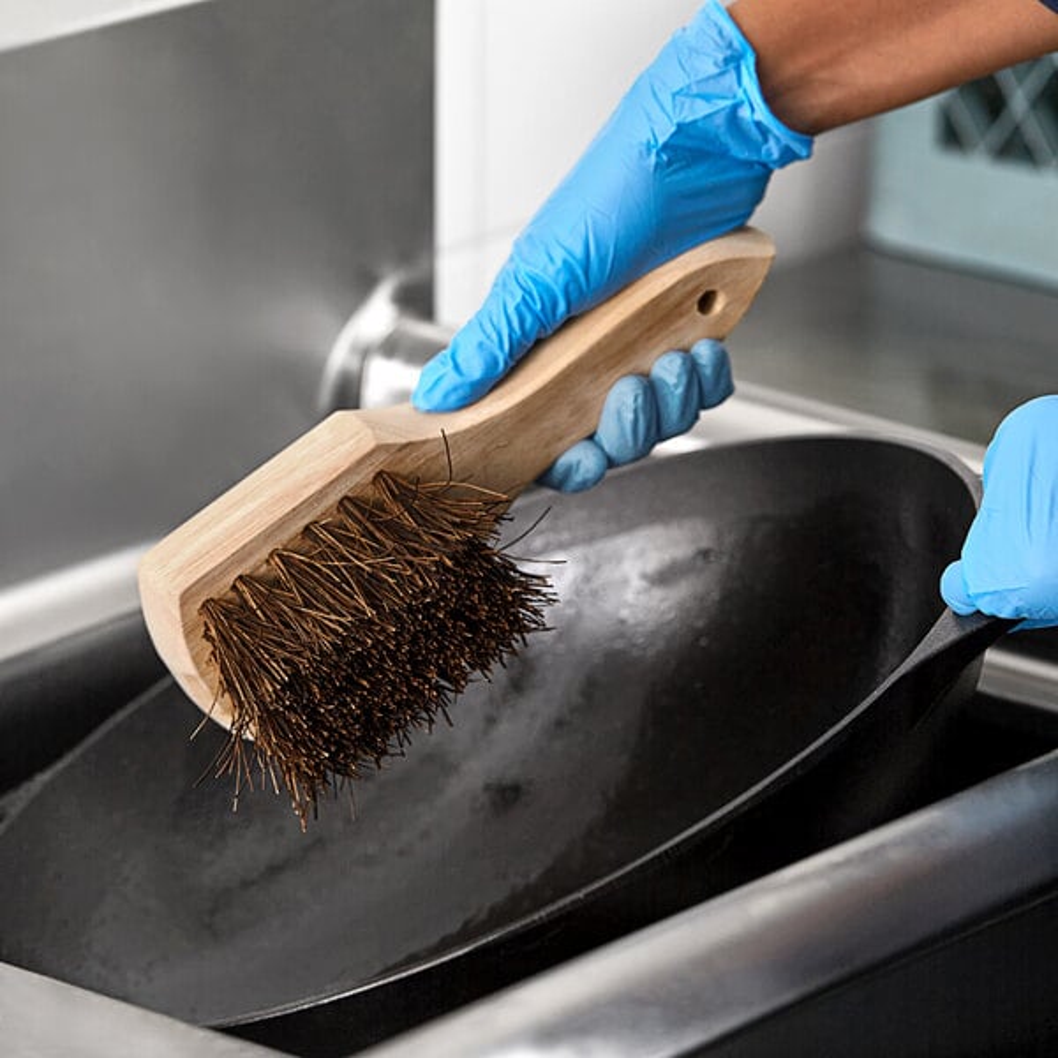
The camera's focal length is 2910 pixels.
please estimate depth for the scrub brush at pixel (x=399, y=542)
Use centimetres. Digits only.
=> 84
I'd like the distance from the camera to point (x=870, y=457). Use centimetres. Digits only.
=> 98
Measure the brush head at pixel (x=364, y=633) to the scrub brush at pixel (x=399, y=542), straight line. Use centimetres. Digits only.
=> 3
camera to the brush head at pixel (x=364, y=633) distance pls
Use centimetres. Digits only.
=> 83
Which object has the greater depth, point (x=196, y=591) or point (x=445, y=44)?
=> point (x=445, y=44)
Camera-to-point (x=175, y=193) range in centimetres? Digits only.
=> 107
